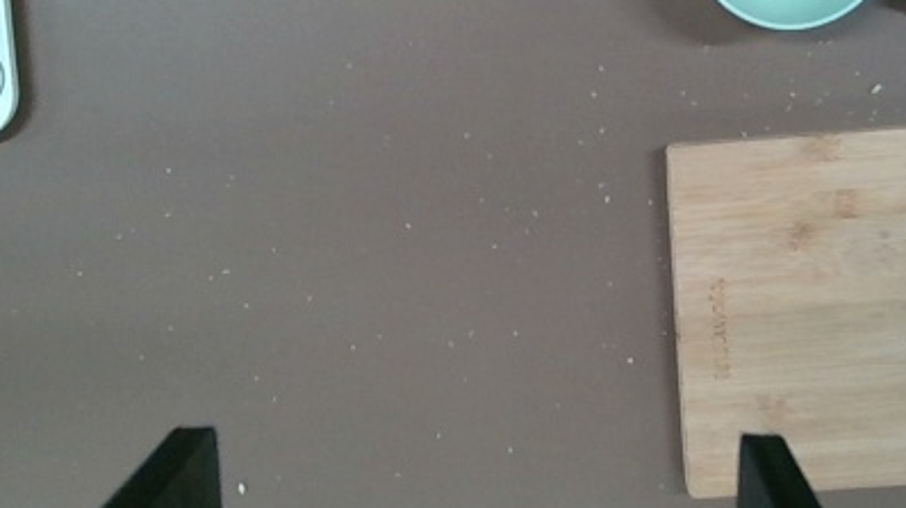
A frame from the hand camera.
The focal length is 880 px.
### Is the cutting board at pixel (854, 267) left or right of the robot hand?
Right.

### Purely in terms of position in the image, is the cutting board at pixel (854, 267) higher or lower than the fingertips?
Higher.

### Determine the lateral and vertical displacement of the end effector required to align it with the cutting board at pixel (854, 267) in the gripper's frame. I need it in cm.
Right: 21.2 cm / down: 7.2 cm.

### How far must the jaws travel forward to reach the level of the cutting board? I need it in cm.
39.0 cm.

